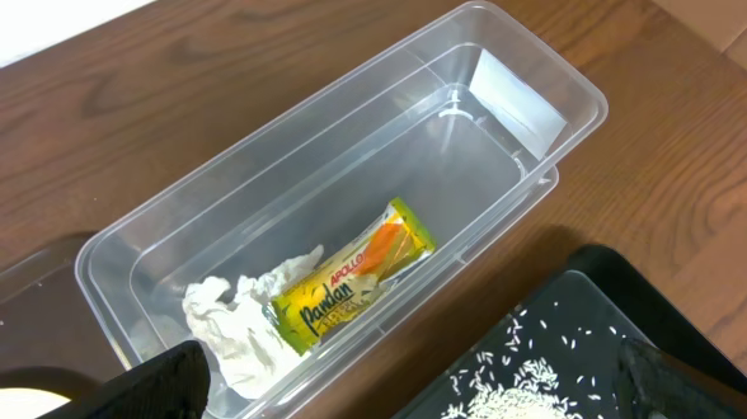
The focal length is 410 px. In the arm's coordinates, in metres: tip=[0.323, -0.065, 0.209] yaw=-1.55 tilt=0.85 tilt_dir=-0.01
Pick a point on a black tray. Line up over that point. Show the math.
Black tray: at (597, 305)
Spot straight below the gripper: (394, 401)
Offset right in the picture ≈ 0.159 m
Offset up in the picture ≈ 0.070 m
Picture right, in the arm's axes = (cos(yaw), sin(yaw)) = (cos(-1.55), sin(-1.55)) = (0.021, -1.000)
Picture up, in the arm's axes = (-sin(yaw), cos(yaw)) = (1.000, 0.021)
Move = offset right × picture right + offset up × picture up = 0.159 × (0.021, -1.000) + 0.070 × (1.000, 0.021) = (0.073, -0.158) m
Target = tip + move = (0.323, -0.065) + (0.073, -0.158) = (0.396, -0.223) m
Distance to move = √(0.073² + (-0.158)²) = 0.174 m
Already lined up (within 0.02 m)? 0.174 ≥ 0.02, so no
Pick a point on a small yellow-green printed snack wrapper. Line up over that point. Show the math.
Small yellow-green printed snack wrapper: at (343, 287)
Spot straight below the gripper: (394, 401)
Offset right in the picture ≈ -0.038 m
Offset up in the picture ≈ 0.077 m
Picture right, in the arm's axes = (cos(yaw), sin(yaw)) = (cos(-1.55), sin(-1.55)) = (0.021, -1.000)
Picture up, in the arm's axes = (-sin(yaw), cos(yaw)) = (1.000, 0.021)
Move = offset right × picture right + offset up × picture up = -0.038 × (0.021, -1.000) + 0.077 × (1.000, 0.021) = (0.076, 0.040) m
Target = tip + move = (0.323, -0.065) + (0.076, 0.040) = (0.399, -0.025) m
Distance to move = √(0.076² + 0.040²) = 0.086 m
Already lined up (within 0.02 m)? 0.086 ≥ 0.02, so no
